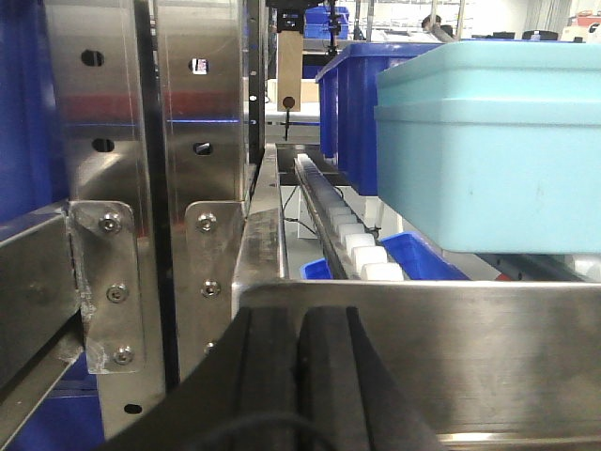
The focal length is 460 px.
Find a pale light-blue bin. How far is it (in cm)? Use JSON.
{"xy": [489, 160], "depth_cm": 28.8}
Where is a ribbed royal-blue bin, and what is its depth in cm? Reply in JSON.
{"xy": [347, 80], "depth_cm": 56.7}
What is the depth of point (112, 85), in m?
0.268
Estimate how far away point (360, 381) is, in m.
0.083
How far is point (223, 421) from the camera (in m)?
0.070
